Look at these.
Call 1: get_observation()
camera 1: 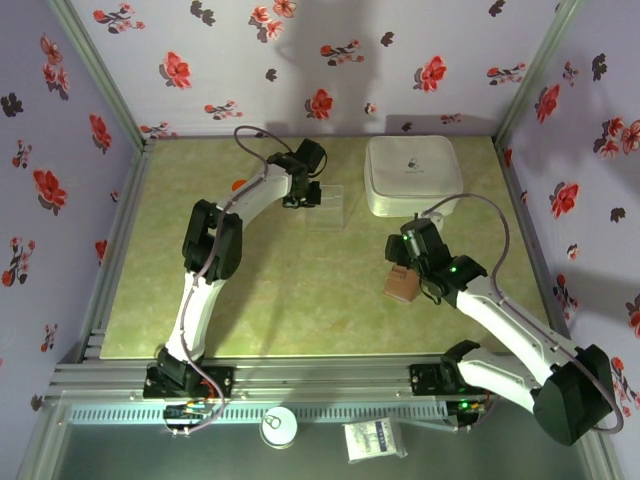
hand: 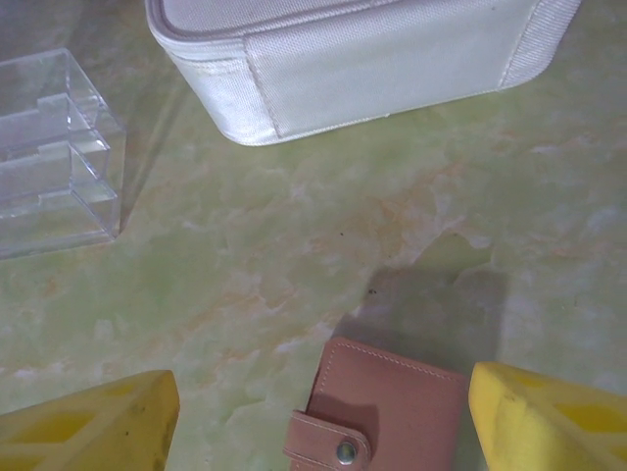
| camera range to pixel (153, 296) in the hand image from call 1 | 25.4 cm. |
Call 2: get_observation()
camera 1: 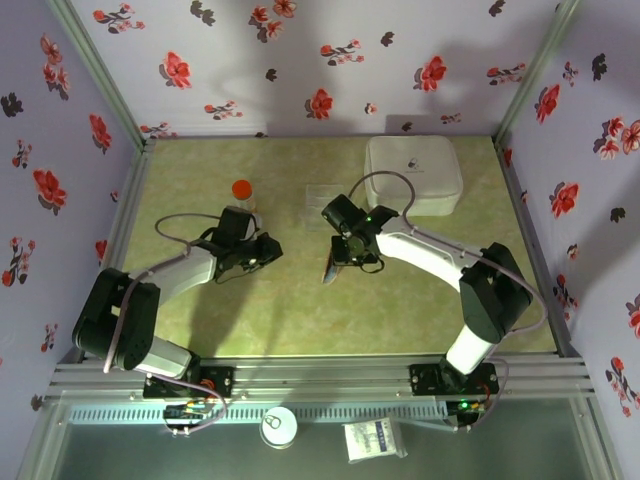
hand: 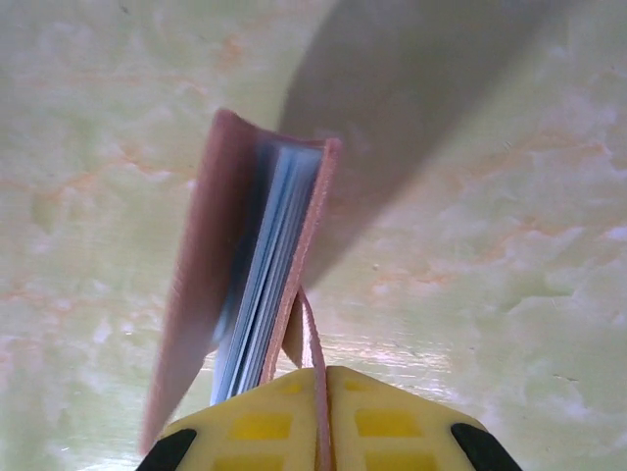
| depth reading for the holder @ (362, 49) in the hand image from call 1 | 20.8 cm. |
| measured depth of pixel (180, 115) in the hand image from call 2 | 16.7 cm. |
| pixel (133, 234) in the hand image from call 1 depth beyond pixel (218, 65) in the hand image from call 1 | 6.5 cm. |
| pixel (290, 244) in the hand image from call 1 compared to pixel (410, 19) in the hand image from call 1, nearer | Pixel (410, 19) in the hand image from call 1. |
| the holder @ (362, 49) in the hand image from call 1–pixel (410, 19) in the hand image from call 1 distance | 2.8 cm. |
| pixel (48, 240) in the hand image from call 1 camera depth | 28.1 cm. |
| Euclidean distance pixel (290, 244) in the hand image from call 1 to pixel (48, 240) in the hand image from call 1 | 18.5 cm. |
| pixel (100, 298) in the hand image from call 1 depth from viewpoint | 25.9 cm. |
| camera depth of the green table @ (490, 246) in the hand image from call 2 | 15.9 cm. |
